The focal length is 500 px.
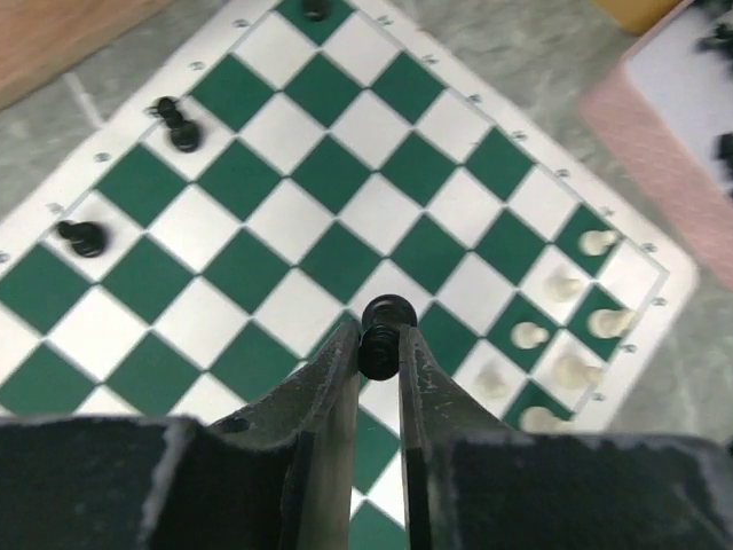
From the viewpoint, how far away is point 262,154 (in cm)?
29.0

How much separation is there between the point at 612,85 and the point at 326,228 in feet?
0.614

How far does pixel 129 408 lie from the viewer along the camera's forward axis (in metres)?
0.266

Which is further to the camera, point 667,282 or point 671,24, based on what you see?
point 671,24

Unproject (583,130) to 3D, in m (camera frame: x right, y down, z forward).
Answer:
(0.143, -0.095, 0.315)

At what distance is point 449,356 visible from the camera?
0.936 ft

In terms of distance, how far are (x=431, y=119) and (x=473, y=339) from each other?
0.137 meters

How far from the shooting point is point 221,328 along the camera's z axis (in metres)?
0.275

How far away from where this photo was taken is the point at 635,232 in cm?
30.8

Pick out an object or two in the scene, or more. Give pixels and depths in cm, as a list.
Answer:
- black pawn [385,330]: 14.7 cm

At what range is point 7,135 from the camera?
280 millimetres

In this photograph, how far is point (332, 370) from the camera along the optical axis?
10.3cm

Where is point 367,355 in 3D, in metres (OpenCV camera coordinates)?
(0.000, 0.023, 0.142)

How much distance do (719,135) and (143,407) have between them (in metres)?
0.401

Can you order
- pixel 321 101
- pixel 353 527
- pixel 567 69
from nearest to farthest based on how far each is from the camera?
pixel 353 527, pixel 321 101, pixel 567 69

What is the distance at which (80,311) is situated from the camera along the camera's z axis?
0.885ft

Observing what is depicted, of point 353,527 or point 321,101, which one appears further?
point 321,101

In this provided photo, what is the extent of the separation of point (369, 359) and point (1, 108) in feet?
0.872
